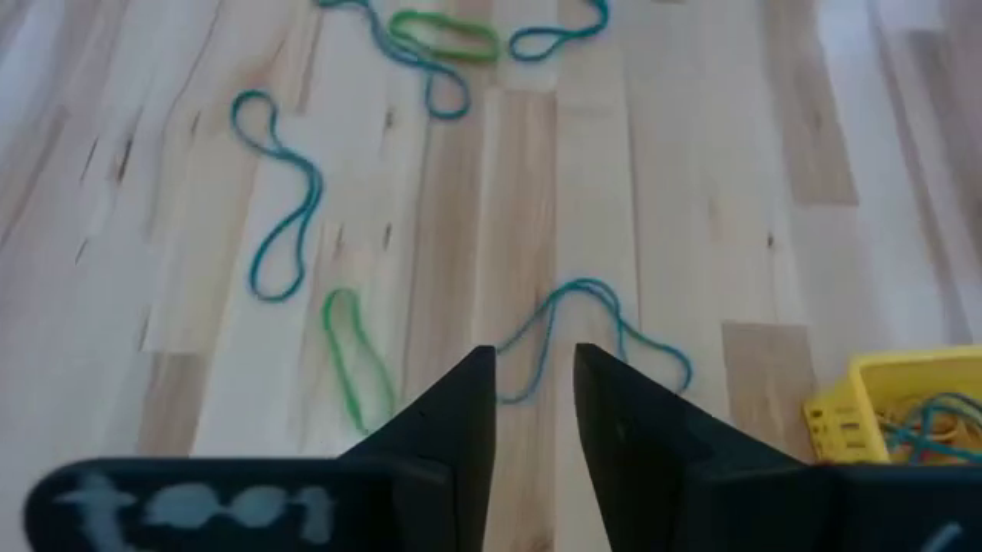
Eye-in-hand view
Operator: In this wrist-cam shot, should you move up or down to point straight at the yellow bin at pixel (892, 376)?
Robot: down
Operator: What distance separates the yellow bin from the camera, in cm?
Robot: 21.1
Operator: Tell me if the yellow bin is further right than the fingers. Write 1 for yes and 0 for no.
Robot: 1
